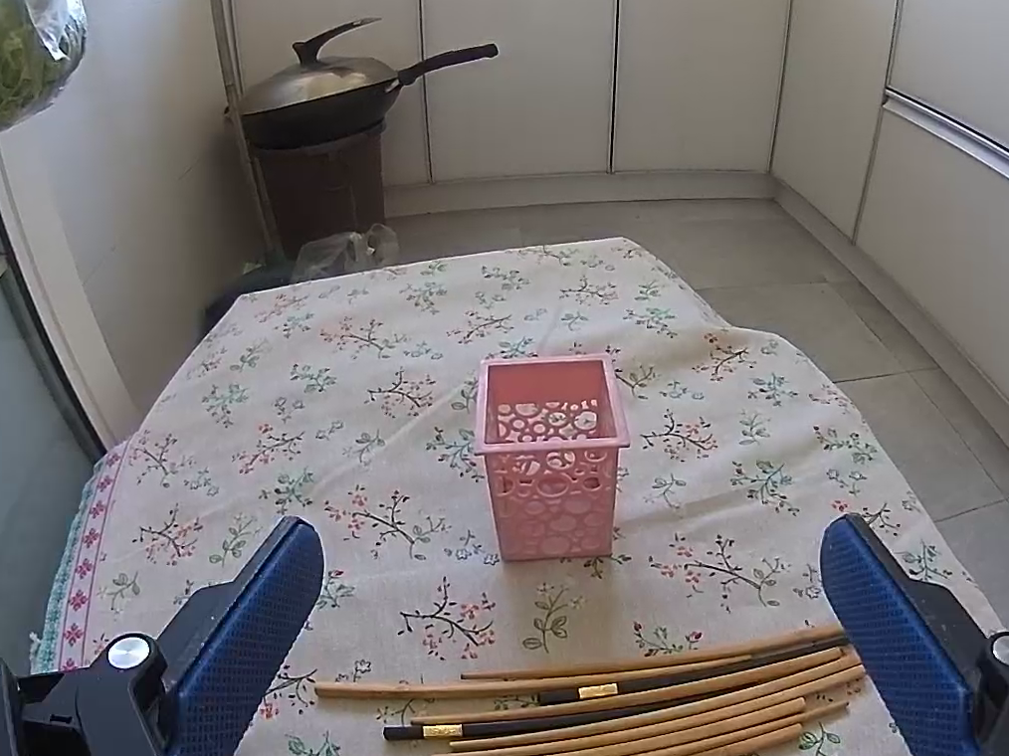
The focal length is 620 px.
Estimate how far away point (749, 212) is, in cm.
140.2
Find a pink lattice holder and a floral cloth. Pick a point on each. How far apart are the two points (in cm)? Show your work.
Pink lattice holder: at (550, 419), depth ≈ 36.4 cm
Floral cloth: at (328, 397), depth ≈ 46.4 cm
Offset in the image plane ≈ 18.3 cm
Depth offset = 46.4 - 36.4 = 10.0 cm
Total distance = √(offset in the image plane² + depth offset²) = √(18.3² + 10.0²) = 20.9 cm
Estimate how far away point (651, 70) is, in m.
1.215
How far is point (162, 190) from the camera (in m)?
0.761
